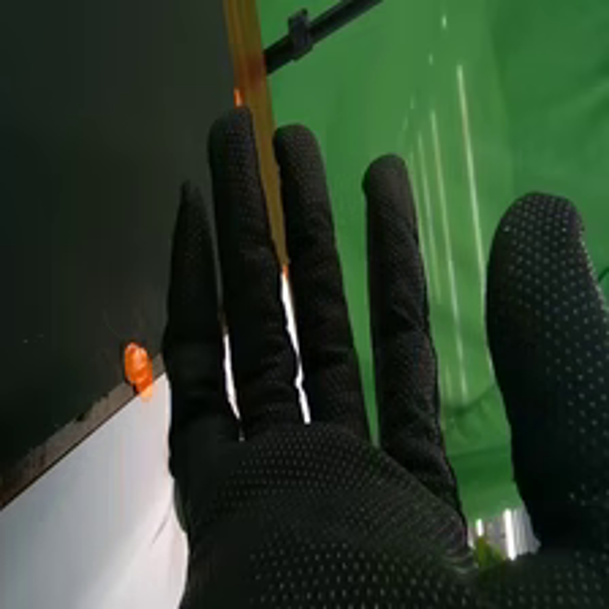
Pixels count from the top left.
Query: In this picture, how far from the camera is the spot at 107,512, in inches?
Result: About 5.9 inches from the camera.
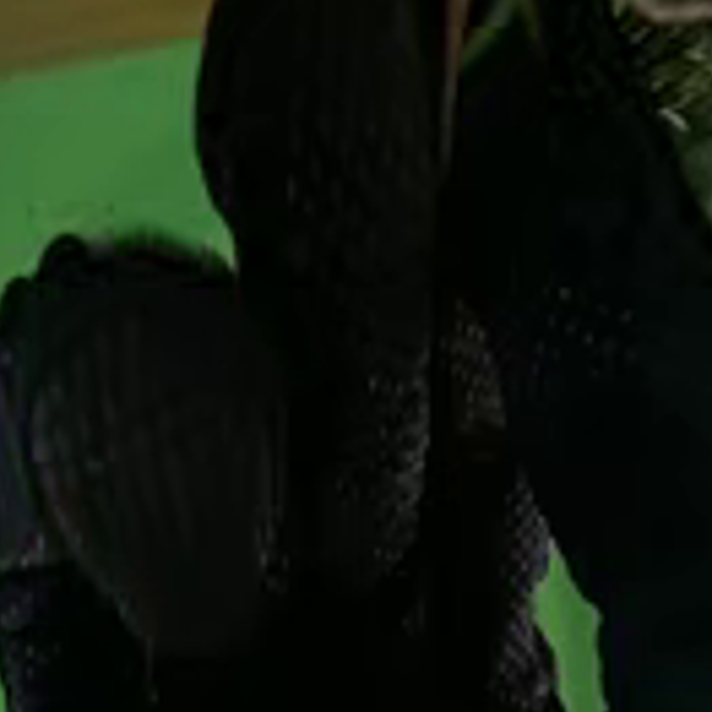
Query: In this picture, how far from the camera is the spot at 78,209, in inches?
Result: About 46.1 inches from the camera.
